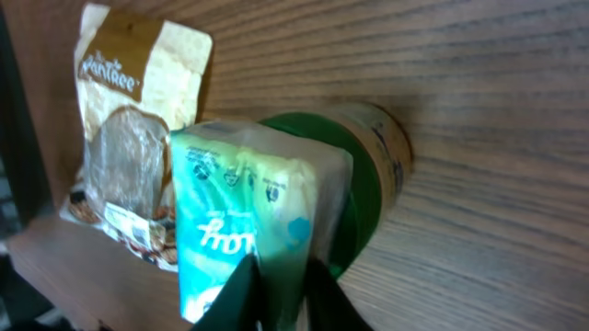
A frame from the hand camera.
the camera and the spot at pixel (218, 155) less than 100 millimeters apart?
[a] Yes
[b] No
a
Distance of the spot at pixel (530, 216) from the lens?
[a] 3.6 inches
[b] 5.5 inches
b
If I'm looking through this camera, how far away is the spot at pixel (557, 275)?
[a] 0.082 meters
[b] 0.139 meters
b
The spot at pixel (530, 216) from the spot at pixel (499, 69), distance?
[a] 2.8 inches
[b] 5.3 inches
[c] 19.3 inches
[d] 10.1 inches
a
